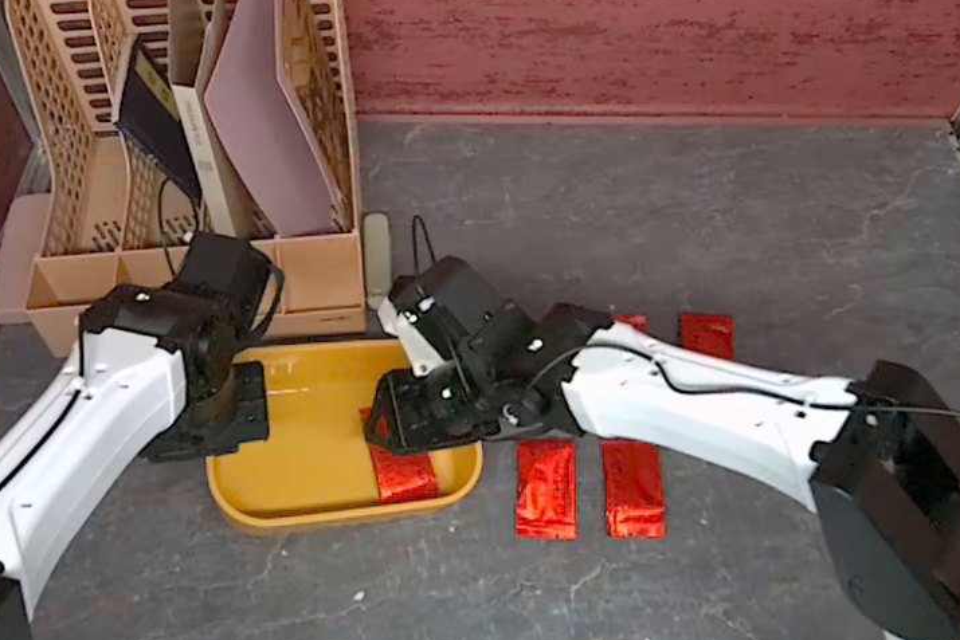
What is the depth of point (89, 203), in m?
1.145
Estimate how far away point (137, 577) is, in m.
0.873
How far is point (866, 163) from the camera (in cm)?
120.3
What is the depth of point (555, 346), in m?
0.656
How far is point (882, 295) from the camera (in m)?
1.077
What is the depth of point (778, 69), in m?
1.210
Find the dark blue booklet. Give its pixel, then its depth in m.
(145, 117), 0.999 m
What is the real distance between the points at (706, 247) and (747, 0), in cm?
29.1
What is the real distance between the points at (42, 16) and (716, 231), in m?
0.788
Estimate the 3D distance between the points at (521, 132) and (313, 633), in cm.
64.1
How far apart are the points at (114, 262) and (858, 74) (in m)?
0.909
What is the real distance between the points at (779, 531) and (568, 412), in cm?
38.1
